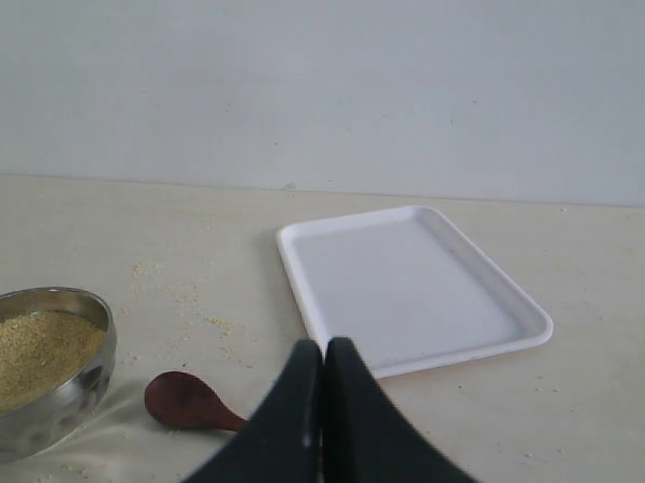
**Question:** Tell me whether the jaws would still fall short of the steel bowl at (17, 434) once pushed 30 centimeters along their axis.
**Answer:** No

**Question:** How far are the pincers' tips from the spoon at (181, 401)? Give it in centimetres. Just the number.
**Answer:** 28.7

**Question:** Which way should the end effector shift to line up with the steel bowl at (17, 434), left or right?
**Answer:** left

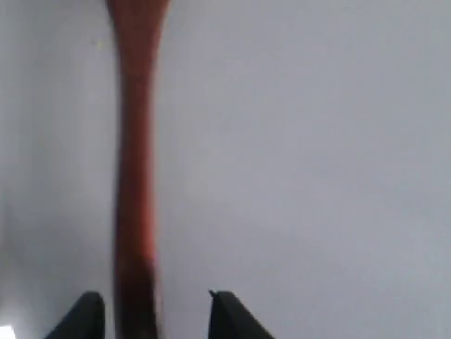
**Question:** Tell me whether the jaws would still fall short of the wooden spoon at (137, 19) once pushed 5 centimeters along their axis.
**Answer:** No

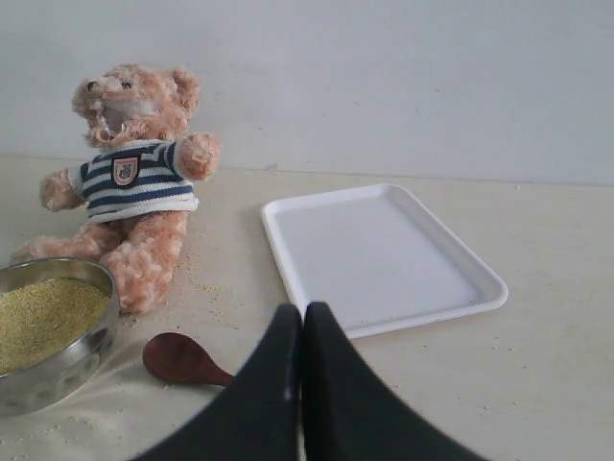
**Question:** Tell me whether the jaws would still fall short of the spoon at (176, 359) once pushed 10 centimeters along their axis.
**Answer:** Yes

